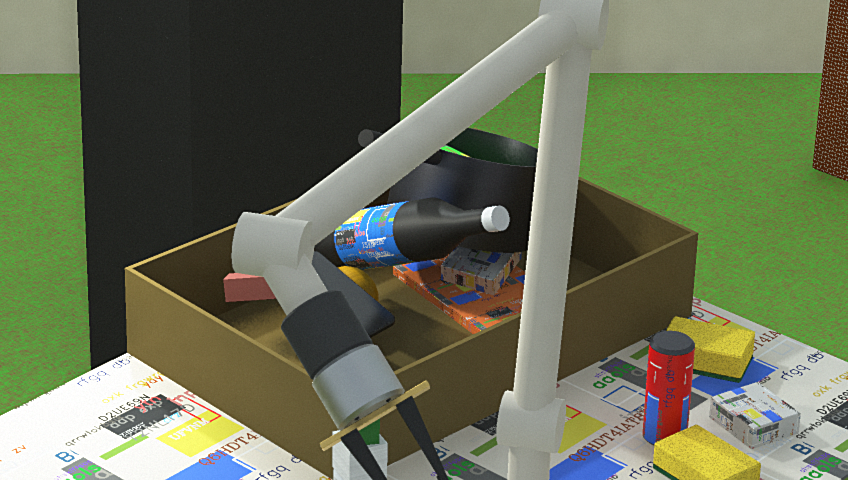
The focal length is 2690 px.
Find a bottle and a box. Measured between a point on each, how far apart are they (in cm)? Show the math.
Bottle: pixel (407, 233), depth ~ 326.8 cm
Box: pixel (478, 268), depth ~ 344.7 cm
Gap in the image plane ~ 10.0 cm
Depth gap = 344.7 - 326.8 = 17.9 cm
Straight-line distance = sqrt(gap in the image plane**2 + depth gap**2) = sqrt(10.0**2 + 17.9**2) = 20.5 cm
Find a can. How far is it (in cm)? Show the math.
Pixel: (668, 385)
Edge pixels: (665, 437), (673, 331)
Apparent span = sqrt((673 - 665)**2 + (437 - 331)**2) = 106 px
Physical span ~ 12.6 cm
Distance = focal length * physical span / apparent span = 2690 * 12.6 / 106 = 319.8 cm
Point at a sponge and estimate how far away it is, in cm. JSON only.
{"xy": [717, 348], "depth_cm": 329.8}
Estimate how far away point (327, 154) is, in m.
4.716
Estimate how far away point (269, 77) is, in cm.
452.7
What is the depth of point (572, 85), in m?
2.822
